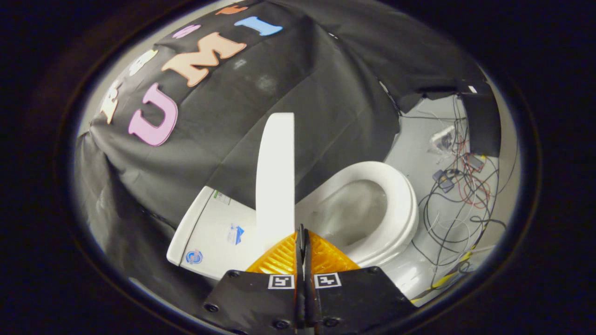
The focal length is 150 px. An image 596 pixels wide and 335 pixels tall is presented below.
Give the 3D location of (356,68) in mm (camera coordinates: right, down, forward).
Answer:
(334, -733, 660)

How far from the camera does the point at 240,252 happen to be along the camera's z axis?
34.8cm

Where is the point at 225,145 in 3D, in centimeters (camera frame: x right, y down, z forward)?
(-33.0, -13.8, 59.4)

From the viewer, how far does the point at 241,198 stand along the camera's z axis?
26.77 inches

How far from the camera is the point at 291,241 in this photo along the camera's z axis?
117 mm

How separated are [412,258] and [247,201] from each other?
761 mm

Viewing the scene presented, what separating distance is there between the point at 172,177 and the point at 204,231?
0.453 metres

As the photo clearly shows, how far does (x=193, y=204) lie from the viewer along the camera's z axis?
36.2 cm

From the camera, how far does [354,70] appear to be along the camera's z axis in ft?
2.158

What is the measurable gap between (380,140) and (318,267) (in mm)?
903

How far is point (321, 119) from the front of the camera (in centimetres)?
68.8

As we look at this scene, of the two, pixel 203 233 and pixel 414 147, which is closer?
pixel 203 233

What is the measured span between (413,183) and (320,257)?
67.2 centimetres

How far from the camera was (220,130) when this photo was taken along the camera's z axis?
22.24 inches

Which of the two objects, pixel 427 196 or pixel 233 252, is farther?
pixel 427 196

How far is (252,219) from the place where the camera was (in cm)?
48.4

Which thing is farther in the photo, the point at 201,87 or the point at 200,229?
the point at 201,87
